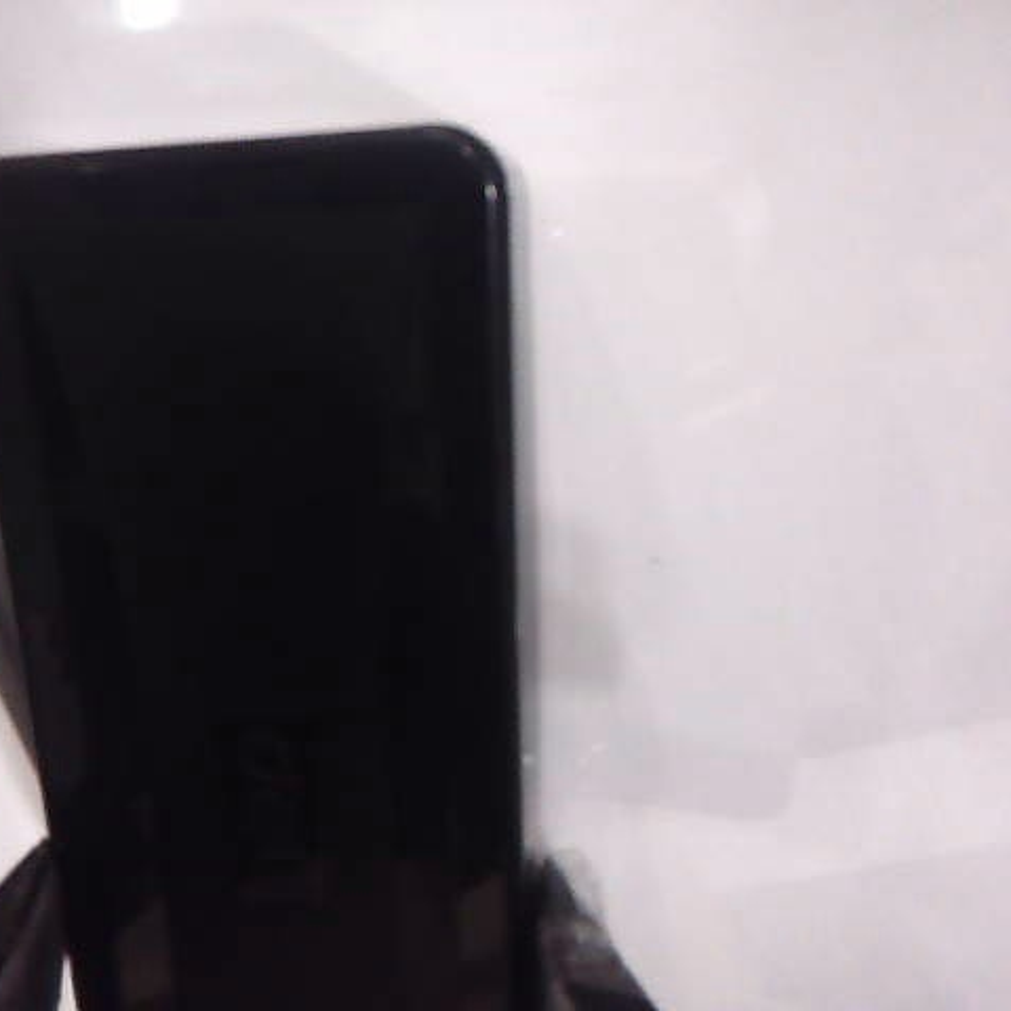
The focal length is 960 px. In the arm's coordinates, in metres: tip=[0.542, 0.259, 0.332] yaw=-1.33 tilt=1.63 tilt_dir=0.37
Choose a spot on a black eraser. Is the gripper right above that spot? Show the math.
Black eraser: pixel (258, 567)
Where the gripper would land: (84, 954)
Error right in the image ≈ -0.026 m (measured in the arm's xy plane; from this camera angle, the point appears right of the landing spot)
Error up in the image ≈ 0.016 m
Image right, in the arm's axes = (cos(yaw), sin(yaw)) = (cos(-1.33), sin(-1.33)) = (0.238, -0.971)
Image up, in the arm's axes = (-sin(yaw), cos(yaw)) = (0.971, 0.238)
Move = error right · image right + error up · image up = -0.026 · (0.238, -0.971) + 0.016 · (0.971, 0.238) = (0.009, 0.029) m
Target = tip + move = (0.542, 0.259) + (0.009, 0.029) = (0.551, 0.288) m
Distance to move = √(0.009² + 0.029²) = 0.030 m
Lined up (within 0.02 m)? 0.030 ≥ 0.02, so no
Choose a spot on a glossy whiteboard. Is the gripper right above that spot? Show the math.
Glossy whiteboard: pixel (797, 380)
Where the gripper would land: (84, 954)
Error right in the image ≈ -0.018 m (measured in the arm's xy plane; from this camera angle, the point appears right of the landing spot)
Error up in the image ≈ 0.024 m
Image right, in the arm's axes = (cos(yaw), sin(yaw)) = (cos(-1.33), sin(-1.33)) = (0.238, -0.971)
Image up, in the arm's axes = (-sin(yaw), cos(yaw)) = (0.971, 0.238)
Move = error right · image right + error up · image up = -0.018 · (0.238, -0.971) + 0.024 · (0.971, 0.238) = (0.019, 0.023) m
Target = tip + move = (0.542, 0.259) + (0.019, 0.023) = (0.561, 0.282) m
Distance to move = √(0.019² + 0.023²) = 0.030 m
Lined up (within 0.02 m)? 0.030 ≥ 0.02, so no
